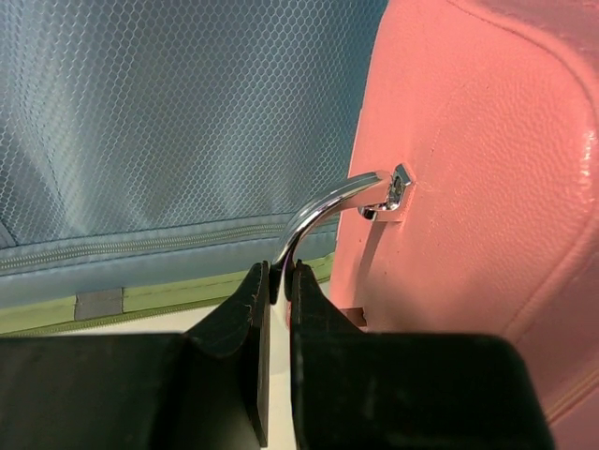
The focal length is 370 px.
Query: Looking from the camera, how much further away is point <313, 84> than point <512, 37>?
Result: Around 12 centimetres.
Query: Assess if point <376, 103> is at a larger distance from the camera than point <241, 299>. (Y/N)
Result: Y.
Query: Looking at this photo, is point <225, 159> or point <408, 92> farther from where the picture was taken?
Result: Point <225, 159>.
